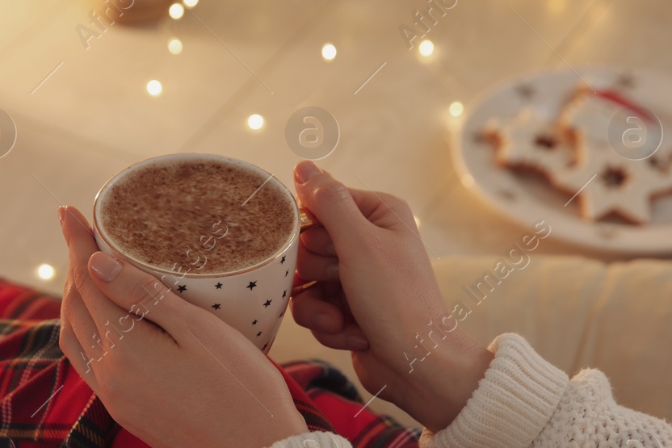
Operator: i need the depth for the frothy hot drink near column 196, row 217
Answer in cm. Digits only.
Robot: 73.8
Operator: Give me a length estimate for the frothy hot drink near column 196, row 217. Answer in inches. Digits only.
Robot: 3.4
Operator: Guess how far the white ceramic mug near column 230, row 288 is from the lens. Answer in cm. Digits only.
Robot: 72.0
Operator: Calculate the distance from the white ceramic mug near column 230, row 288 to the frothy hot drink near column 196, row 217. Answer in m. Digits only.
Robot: 0.040
